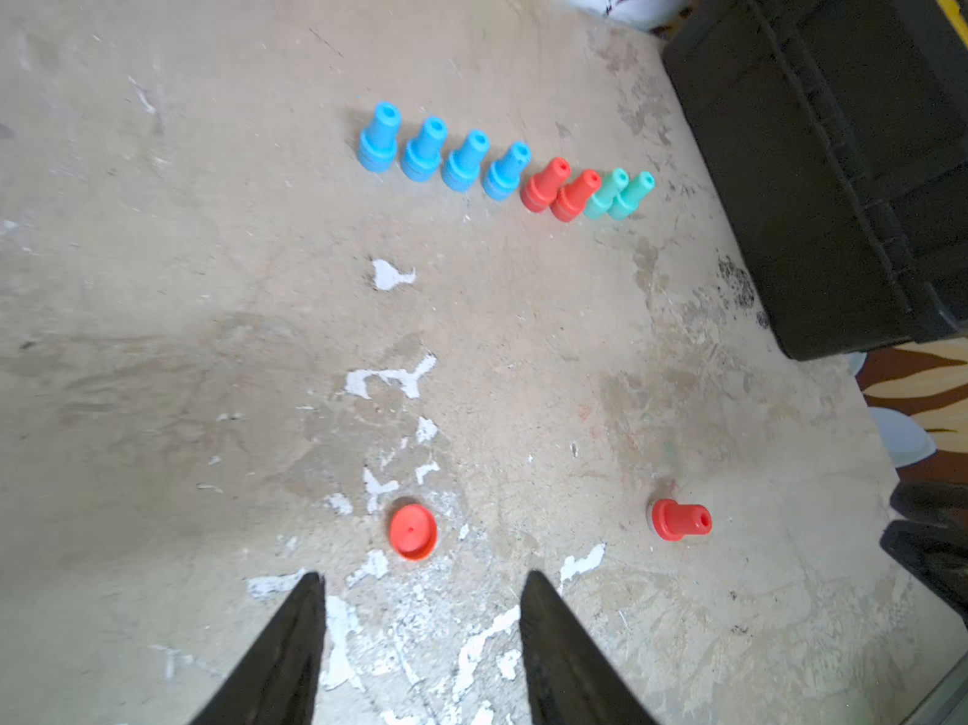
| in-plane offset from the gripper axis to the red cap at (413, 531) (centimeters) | left: 0.8, then down: 9.3 |
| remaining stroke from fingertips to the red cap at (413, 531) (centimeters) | 10.2 |
